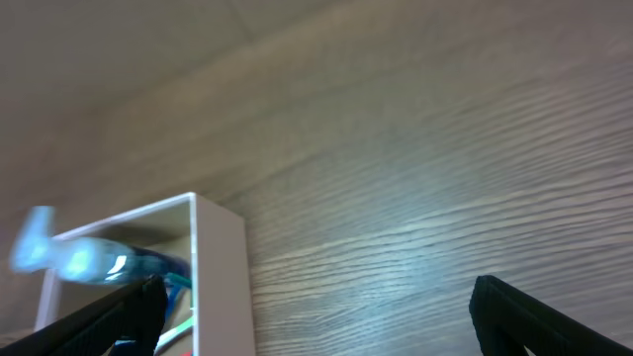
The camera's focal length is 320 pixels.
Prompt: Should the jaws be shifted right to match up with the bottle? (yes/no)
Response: No

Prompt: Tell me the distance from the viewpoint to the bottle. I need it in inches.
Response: 11.9 in

